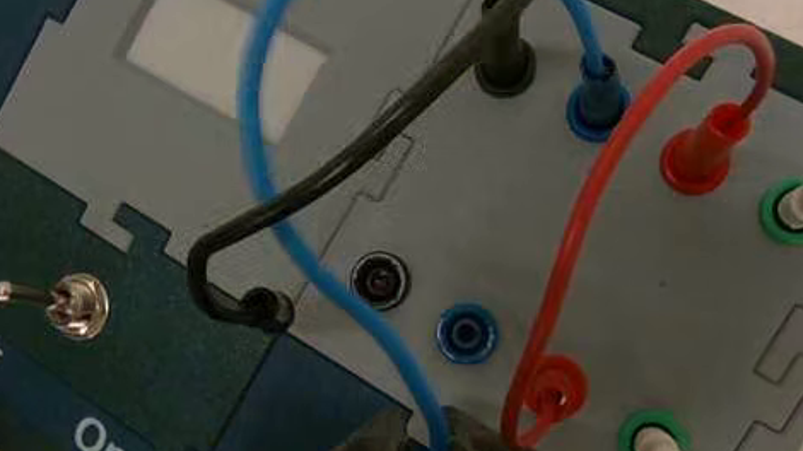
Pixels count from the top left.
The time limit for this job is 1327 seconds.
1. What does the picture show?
A grey and dark green panel with coloured sockets, with black, blue and red cables plugged in or crossing over it.
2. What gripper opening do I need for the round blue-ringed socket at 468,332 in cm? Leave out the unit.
1.4
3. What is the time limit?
1327 seconds
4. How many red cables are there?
One
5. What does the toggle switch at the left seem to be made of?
Shiny metal
